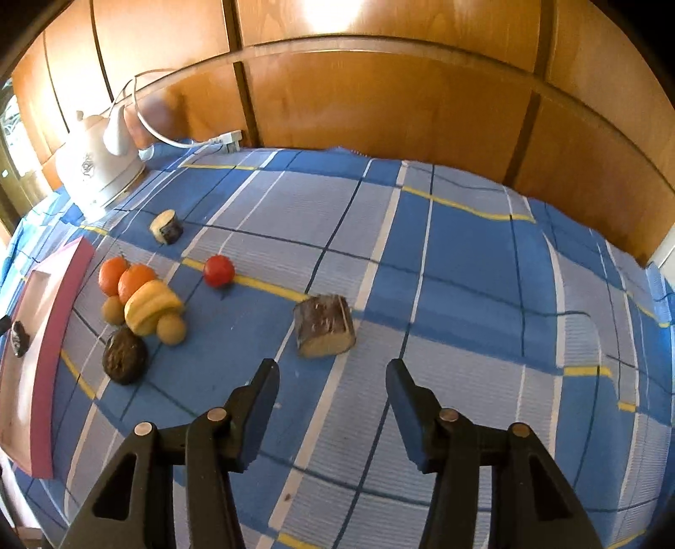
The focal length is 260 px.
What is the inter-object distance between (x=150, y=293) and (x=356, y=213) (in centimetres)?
18.8

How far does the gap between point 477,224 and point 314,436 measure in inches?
9.25

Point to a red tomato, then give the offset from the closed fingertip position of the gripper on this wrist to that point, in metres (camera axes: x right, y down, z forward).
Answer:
(218,271), offset (-0.087, -0.054, 0.055)

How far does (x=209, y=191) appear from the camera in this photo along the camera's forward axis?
27.5 cm

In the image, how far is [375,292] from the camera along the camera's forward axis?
0.612ft

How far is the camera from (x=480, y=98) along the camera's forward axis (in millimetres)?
199

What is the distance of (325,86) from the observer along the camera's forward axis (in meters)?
0.252

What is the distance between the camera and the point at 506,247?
0.204m

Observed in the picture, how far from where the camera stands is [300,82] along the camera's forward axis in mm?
254

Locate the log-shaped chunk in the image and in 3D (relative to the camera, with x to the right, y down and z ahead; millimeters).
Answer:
(325, 332), at (-4, 20, 141)

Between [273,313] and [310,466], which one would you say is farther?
[273,313]

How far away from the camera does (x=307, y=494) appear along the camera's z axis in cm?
11.5

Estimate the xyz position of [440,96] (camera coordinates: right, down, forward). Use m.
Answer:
(0.127, -0.232, 0.218)

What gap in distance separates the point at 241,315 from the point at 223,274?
0.113ft

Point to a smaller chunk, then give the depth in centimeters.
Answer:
(167, 227), 21.5 centimeters

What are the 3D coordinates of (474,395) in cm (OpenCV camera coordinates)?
(9.3, 6.5, 14.1)

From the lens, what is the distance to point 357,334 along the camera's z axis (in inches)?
6.69

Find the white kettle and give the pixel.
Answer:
(101,169)

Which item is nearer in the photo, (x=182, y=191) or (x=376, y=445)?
(x=376, y=445)

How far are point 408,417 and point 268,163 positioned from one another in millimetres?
323

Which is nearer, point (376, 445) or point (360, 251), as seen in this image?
point (376, 445)
